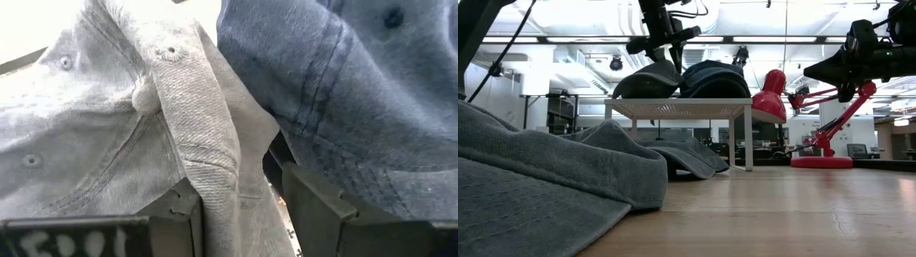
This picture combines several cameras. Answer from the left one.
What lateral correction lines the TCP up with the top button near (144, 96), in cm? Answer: left by 5.5 cm
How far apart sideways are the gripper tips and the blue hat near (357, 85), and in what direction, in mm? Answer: right by 45 mm
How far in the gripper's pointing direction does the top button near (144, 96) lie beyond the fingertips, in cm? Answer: 2.4 cm
